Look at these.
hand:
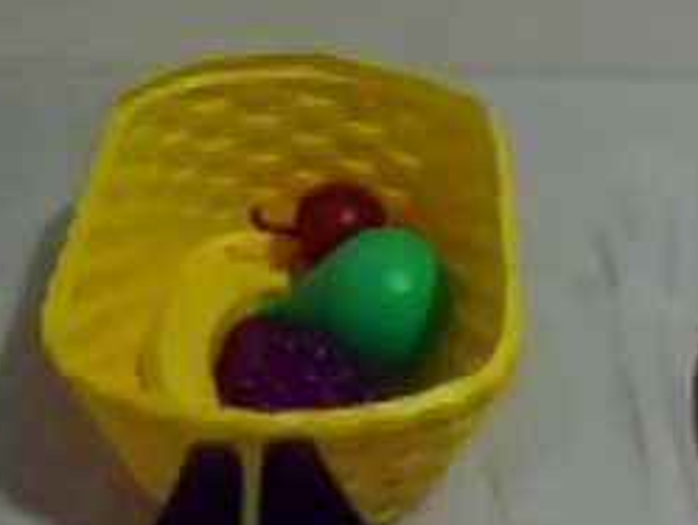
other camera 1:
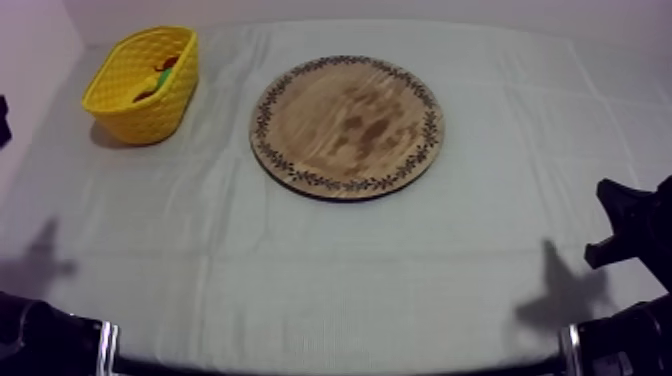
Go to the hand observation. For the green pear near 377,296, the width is 6.4 centimeters.
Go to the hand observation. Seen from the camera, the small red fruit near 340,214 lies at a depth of 56.1 centimeters.
